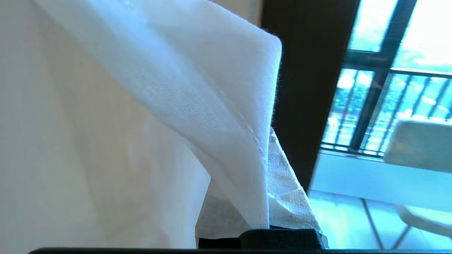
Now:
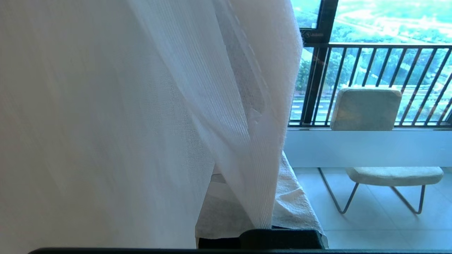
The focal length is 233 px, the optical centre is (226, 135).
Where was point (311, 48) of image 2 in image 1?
[371, 73]
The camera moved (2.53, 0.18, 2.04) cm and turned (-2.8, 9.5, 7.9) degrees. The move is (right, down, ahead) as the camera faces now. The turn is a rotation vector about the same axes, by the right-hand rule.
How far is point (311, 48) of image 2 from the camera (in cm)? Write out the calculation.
Same point in image 1: (371, 73)
Lens distortion: small
Without the rotation = (371, 73) rotated by (2.8, -9.5, -7.9) degrees = (314, 50)
Shift in x = 314 − 311 = 3 px, too small to triangulate
Estimated depth ≈ 159.6 cm
